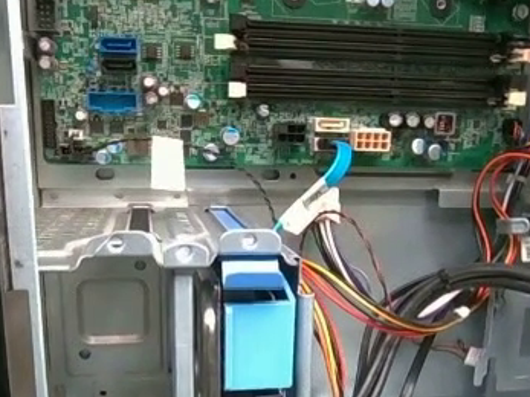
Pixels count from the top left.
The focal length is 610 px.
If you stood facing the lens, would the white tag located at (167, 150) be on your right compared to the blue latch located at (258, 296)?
Yes
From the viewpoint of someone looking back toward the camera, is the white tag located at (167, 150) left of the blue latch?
No
